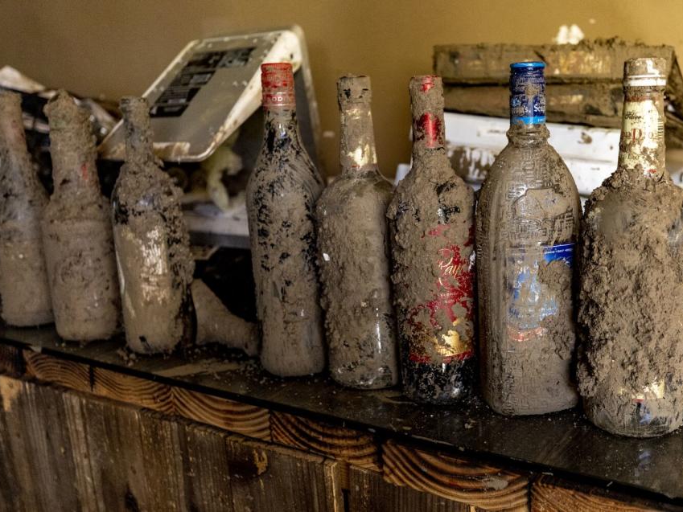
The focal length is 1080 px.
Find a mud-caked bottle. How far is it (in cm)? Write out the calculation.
Pixel: (639, 276)
Endpoints: (632, 434), (648, 58)
Apparent span = sqrt((648 - 632)**2 + (434 - 58)**2) = 376 px
Physical span ~ 31.7 cm
Distance = focal length * physical span / apparent span = 1080 * 31.7 / 376 = 91.1 cm
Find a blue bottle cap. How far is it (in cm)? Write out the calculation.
Pixel: (528, 92)
Endpoints: (527, 62), (528, 124)
Apparent span = sqrt((528 - 527)**2 + (124 - 62)**2) = 62 px
Physical span ~ 5.3 cm
Distance = focal length * physical span / apparent span = 1080 * 5.3 / 62 = 92.3 cm
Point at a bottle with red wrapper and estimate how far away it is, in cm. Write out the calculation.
Pixel: (433, 260)
Endpoints: (428, 75), (438, 403)
Apparent span = sqrt((438 - 428)**2 + (403 - 75)**2) = 328 px
Physical span ~ 29.8 cm
Distance = focal length * physical span / apparent span = 1080 * 29.8 / 328 = 98.1 cm
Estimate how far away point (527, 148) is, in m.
0.94
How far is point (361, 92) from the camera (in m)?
1.01
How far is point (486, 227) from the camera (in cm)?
95.2
